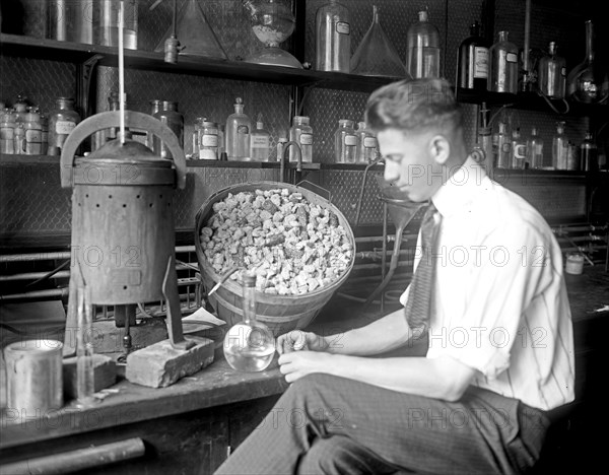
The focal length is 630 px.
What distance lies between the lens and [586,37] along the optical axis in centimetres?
341

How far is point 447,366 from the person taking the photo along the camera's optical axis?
52.3 inches

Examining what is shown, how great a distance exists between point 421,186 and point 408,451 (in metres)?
0.58

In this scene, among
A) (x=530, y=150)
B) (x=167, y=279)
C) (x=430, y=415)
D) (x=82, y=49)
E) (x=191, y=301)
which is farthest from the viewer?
(x=530, y=150)

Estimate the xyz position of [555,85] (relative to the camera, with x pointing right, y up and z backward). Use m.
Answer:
(1.28, 0.77, -3.22)

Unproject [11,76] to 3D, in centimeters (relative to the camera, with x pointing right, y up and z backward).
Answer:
(-100, 55, -216)

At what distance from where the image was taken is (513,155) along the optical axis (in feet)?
10.5

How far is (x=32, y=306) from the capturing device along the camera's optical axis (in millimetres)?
2115

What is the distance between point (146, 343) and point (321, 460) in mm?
718

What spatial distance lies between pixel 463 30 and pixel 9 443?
2.74m

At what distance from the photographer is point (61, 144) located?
209cm

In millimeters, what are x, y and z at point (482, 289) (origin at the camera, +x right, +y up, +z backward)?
(365, -107, -1293)

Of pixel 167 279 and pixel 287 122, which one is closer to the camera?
pixel 167 279

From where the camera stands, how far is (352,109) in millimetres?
2918

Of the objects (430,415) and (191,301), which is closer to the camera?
(430,415)

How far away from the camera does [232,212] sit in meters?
1.95

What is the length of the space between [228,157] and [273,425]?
1.34 metres

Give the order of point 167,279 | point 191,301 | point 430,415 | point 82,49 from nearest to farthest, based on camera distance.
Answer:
point 430,415, point 167,279, point 82,49, point 191,301

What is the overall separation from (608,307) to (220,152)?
5.28 feet

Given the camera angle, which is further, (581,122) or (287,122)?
(581,122)

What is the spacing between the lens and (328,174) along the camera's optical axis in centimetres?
287

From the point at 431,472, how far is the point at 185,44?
65.2 inches

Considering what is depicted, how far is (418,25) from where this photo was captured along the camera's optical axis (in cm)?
286
